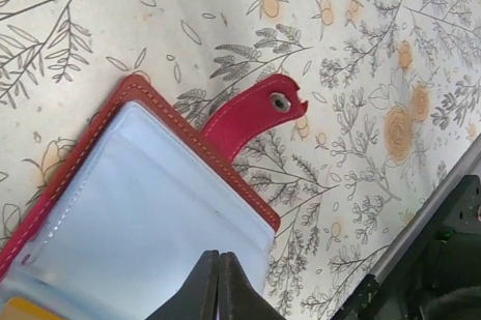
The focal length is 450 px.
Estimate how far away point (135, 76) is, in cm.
16.9
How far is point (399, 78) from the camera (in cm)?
31.2
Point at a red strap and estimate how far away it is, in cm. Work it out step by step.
Location: (258, 110)
Opposite edges: (240, 94), (264, 131)
Apparent size = √((264 − 240)² + (131 − 94)²) = 44 px
True size ≈ 2.0 cm
Distance = focal length × true size / apparent size = 450 × 2.0 / 44 = 20.5 cm
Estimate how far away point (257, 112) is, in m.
0.192
